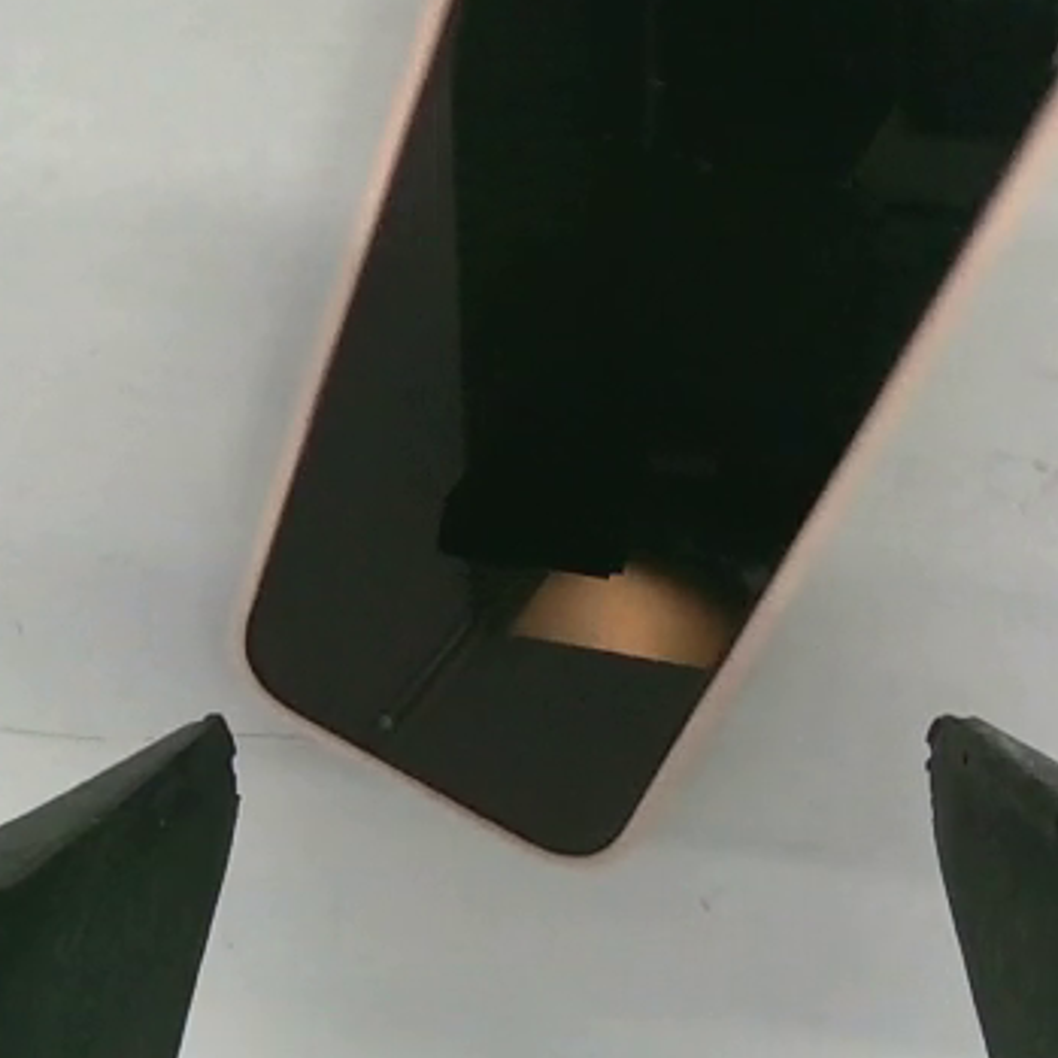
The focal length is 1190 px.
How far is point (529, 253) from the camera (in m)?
0.15
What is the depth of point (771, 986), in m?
0.20
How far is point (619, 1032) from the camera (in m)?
0.21
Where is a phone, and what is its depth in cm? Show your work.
Position in the image: (659, 301)
Opposite edges: (396, 149), (868, 416)
Size in pixels = √((868 − 396)² + (416 − 149)²) = 542 px
Physical size ≈ 7.0 cm
Distance from the camera = focal length × physical size / size in pixels = 1190 × 7.0 / 542 = 15.4 cm
